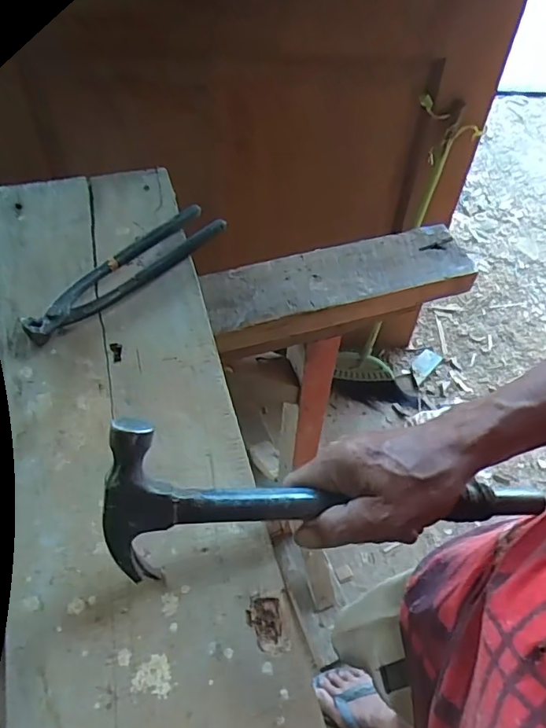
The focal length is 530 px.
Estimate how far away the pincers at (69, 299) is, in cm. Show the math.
Endpoints: (34, 344), (221, 220)
Physical size ≈ 21.4 cm
Apparent size = √((221 - 34)² + (344 - 220)²) = 224 px
Distance from the camera = focal length × physical size / apparent size = 530 × 21.4 / 224 = 50.6 cm
